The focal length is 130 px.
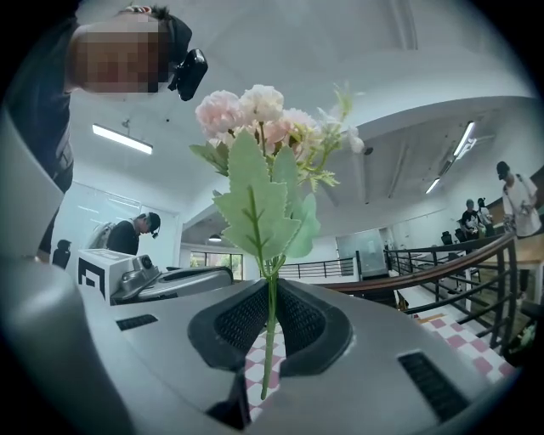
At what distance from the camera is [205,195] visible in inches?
104.63

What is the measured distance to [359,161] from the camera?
3174 mm

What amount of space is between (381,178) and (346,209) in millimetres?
2396

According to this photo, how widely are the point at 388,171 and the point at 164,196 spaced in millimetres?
7048

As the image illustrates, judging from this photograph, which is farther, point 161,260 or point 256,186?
point 161,260

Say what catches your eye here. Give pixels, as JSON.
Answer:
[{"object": "stem", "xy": [270, 339]}, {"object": "blooms", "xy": [255, 110]}]

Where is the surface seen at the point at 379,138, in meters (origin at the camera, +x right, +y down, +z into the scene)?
(2.559, -1.850, 2.289)

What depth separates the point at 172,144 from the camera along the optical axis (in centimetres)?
256.6

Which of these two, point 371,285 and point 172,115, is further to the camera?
point 172,115

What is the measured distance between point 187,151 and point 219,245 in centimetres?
539.4

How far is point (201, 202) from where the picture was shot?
106.87 inches

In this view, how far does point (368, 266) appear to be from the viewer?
542.3 centimetres

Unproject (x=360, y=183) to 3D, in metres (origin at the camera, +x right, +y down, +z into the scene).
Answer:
(3.257, -1.180, 4.170)

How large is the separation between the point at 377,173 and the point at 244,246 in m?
5.17

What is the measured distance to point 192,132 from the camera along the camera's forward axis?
96.47 inches

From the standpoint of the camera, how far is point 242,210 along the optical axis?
9.2 cm

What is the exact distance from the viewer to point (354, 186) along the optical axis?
4.37 meters

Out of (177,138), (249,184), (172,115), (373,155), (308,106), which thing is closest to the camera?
(249,184)
